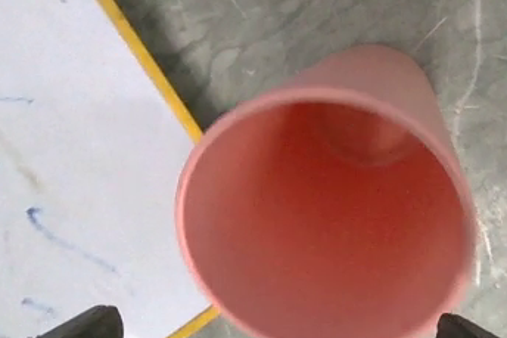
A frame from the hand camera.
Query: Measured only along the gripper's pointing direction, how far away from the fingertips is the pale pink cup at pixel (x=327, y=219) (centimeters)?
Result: 8.5
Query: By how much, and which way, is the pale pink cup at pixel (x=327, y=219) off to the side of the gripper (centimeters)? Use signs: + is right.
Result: 1.7
